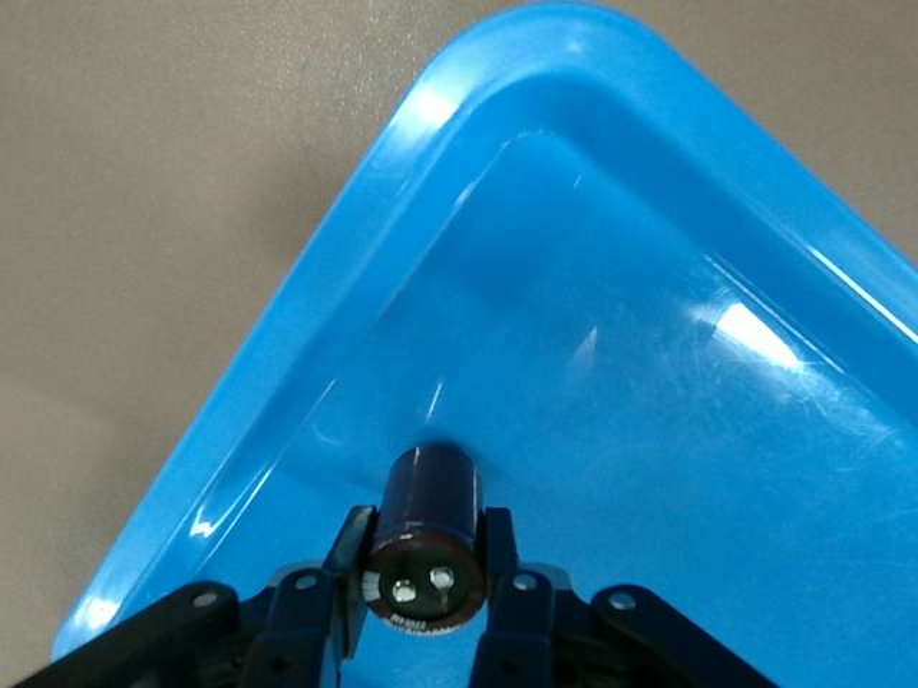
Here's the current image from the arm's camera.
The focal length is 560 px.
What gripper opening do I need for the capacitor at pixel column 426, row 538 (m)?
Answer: 0.025 m
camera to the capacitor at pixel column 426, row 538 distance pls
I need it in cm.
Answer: 12.7 cm
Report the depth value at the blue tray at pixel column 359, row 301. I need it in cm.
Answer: 14.6 cm
